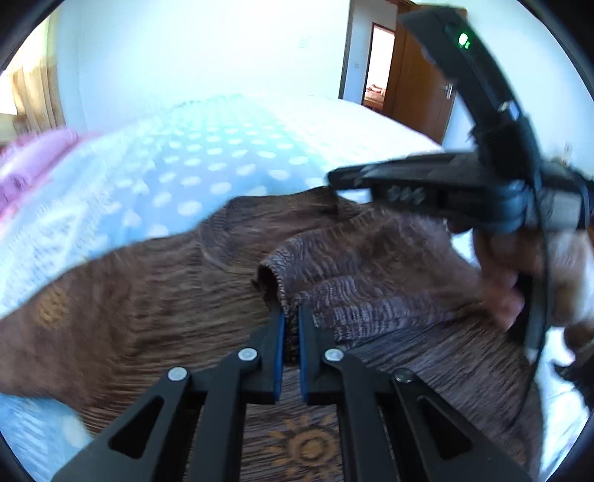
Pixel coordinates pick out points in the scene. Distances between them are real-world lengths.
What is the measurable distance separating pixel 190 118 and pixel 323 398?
31.13 inches

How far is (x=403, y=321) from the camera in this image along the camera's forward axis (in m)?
0.17

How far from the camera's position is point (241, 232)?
0.764 feet

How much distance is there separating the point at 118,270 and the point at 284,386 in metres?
0.20

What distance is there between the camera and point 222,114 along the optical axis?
2.032 feet

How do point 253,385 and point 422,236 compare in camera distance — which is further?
point 422,236

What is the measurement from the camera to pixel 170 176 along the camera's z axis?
32.4 centimetres

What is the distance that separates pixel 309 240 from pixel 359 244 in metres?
0.05

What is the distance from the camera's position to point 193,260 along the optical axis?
0.671 ft

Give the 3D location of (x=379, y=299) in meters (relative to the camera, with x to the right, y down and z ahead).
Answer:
(0.075, 0.040, 0.177)

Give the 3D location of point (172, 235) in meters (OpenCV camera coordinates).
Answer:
(-0.132, -0.019, 0.230)

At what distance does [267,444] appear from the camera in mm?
104

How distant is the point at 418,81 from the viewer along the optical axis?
160.2cm

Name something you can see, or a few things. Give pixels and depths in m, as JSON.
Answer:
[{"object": "brown striped knit sweater", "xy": [149, 297], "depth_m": 0.170}, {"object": "open doorway", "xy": [375, 85], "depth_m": 3.375}]

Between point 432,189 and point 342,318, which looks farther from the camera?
point 342,318

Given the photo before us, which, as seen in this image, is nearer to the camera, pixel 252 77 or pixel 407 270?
pixel 407 270

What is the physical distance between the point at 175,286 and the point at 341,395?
170 mm

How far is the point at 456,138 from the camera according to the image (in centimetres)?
157.3
